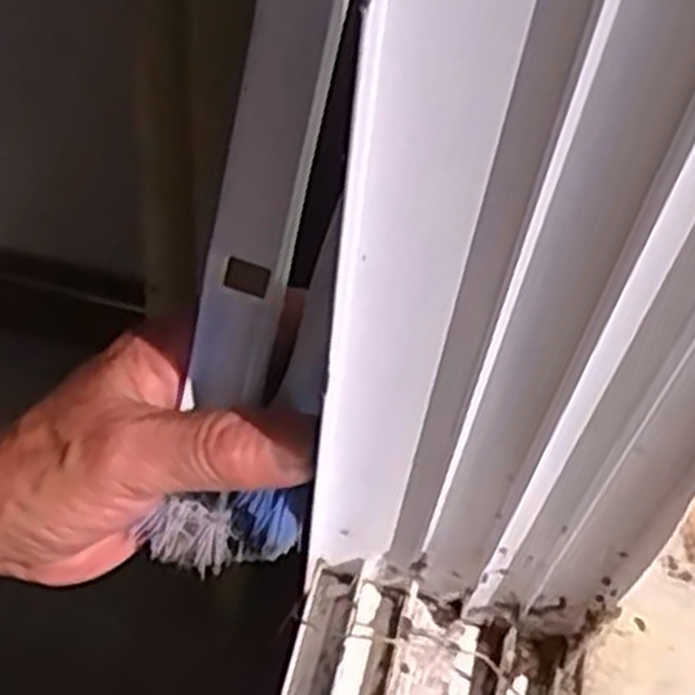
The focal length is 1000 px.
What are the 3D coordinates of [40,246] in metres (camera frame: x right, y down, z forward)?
(-0.414, -0.136, 1.332)

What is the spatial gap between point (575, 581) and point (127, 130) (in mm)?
1007

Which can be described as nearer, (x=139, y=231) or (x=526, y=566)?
(x=526, y=566)

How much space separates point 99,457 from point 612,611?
5.22 inches

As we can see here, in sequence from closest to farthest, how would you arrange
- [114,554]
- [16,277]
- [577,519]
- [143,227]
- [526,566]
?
[577,519] → [526,566] → [114,554] → [143,227] → [16,277]

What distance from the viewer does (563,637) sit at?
0.957ft

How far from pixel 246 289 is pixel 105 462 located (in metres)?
0.06

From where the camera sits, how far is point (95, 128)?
1.19m

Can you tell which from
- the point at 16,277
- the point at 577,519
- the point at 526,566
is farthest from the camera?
the point at 16,277

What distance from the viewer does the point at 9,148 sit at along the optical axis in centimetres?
126.9

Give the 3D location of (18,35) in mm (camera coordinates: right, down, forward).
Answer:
(-385, -364, 1161)

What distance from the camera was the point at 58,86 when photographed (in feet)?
3.87

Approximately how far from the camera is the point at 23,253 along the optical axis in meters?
1.34

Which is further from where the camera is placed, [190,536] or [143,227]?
[143,227]

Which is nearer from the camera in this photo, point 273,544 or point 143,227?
point 273,544

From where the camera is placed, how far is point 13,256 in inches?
53.35

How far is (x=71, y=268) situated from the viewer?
1.33m

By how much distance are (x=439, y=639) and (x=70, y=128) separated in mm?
1052

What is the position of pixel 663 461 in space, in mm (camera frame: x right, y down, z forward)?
(64, 23, 207)

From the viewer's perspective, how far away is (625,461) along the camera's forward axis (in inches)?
8.40

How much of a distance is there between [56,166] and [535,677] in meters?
1.10

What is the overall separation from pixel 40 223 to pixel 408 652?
1143 mm

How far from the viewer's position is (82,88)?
3.824ft
